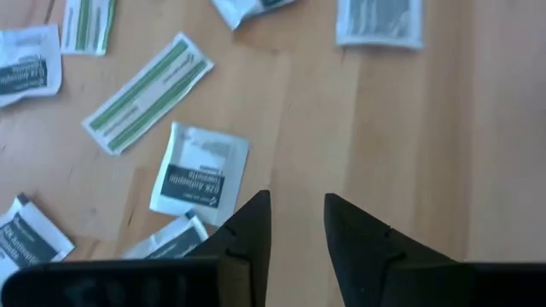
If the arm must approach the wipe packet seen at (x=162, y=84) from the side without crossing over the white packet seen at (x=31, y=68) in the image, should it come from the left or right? Right
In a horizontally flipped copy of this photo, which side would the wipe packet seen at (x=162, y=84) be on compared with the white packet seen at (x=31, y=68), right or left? Left
